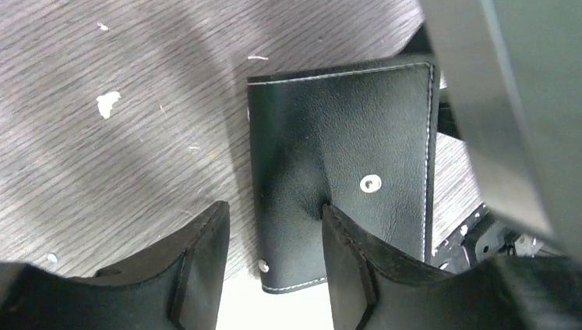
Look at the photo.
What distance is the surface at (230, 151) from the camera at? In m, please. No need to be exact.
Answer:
0.15 meters
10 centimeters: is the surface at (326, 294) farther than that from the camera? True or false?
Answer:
true
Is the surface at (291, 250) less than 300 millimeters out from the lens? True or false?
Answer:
true
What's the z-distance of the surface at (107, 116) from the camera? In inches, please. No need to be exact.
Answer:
5 inches
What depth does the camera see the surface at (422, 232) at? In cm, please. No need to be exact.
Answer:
16 centimeters
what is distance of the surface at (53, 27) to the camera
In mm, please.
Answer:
112 millimeters
